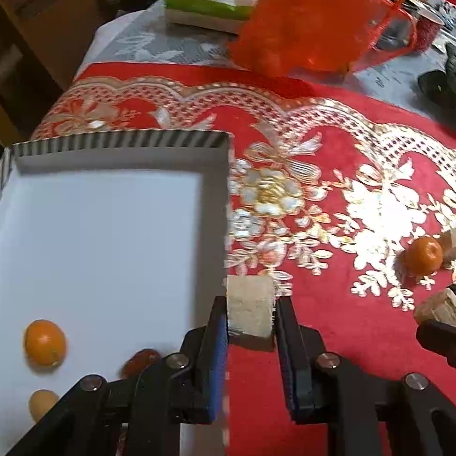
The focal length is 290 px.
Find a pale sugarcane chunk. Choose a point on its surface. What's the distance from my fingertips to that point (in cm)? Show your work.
Where the fingertips would meet: pixel (252, 305), depth ≈ 13.1 cm
Pale sugarcane chunk: pixel (249, 306), depth ≈ 11.0 cm
Forward = object depth - fingertip depth = 11.0 - 13.1 = -2.1 cm
Right of the fingertips ≈ -0.1 cm
Down from the fingertips ≈ -0.5 cm
Total distance = √(forward² + right² + down²) = √((-2.1)² + (-0.1)² + (-0.5)²) = 2.2 cm
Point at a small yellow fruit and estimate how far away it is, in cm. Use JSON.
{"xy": [42, 402], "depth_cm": 13.0}
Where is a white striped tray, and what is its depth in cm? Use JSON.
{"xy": [95, 139], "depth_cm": 21.1}
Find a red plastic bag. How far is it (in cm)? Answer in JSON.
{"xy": [325, 8], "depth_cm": 22.3}
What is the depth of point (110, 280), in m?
0.19
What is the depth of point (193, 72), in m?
0.30
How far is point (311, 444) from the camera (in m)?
0.16
